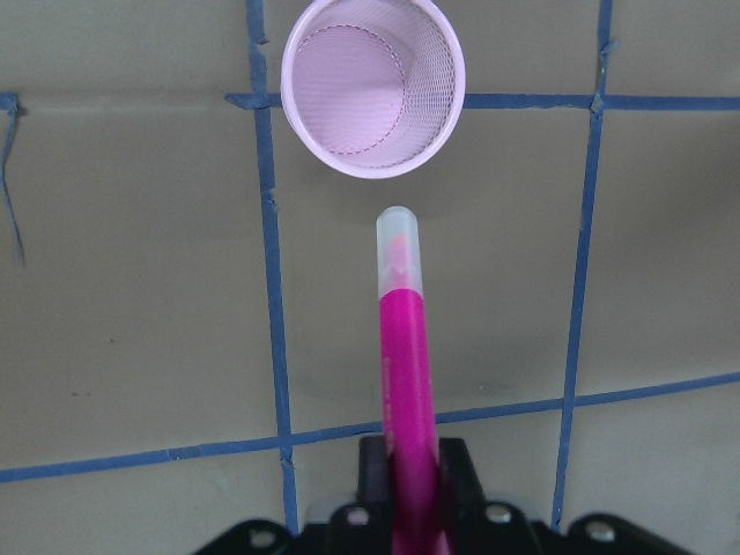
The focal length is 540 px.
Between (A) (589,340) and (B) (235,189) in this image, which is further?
(A) (589,340)

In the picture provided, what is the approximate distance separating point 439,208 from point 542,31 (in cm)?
13.8

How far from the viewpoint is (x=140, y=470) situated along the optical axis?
15.49 inches

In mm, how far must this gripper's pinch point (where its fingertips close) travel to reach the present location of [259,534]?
65

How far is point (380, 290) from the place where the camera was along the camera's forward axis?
0.192 meters

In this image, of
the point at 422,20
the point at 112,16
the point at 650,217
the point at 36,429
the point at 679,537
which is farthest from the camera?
the point at 679,537

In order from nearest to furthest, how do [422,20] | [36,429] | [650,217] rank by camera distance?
[422,20], [36,429], [650,217]

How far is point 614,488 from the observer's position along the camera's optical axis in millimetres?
498

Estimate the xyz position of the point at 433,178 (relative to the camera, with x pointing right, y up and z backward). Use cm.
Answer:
(4.3, 7.0, -37.9)

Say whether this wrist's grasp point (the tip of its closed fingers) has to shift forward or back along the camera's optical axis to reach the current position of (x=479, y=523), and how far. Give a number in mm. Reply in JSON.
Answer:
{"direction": "back", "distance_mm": 50}

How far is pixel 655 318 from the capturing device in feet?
1.487

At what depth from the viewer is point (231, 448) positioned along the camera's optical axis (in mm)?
404

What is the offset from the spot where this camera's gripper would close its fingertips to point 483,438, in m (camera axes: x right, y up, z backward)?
(0.082, -0.077, -0.290)

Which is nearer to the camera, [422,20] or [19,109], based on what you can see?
[422,20]

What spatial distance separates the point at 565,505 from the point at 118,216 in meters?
0.445

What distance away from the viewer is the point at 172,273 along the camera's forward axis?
0.359 meters

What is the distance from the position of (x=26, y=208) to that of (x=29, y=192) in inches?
0.41

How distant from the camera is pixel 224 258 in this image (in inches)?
14.33

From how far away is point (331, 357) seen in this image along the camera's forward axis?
0.401 m

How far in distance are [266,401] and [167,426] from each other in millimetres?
72

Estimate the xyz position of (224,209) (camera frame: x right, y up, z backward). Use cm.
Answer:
(-9.7, 4.5, -35.5)

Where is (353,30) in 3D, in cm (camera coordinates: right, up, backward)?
(-1.2, 15.4, -33.5)

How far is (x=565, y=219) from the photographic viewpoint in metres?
0.410

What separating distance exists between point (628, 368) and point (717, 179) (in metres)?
0.169

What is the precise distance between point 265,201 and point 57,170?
12.6 centimetres

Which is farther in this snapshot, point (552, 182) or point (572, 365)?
point (572, 365)

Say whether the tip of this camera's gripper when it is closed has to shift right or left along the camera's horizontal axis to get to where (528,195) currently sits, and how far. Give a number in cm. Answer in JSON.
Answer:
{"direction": "right", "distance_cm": 10.4}
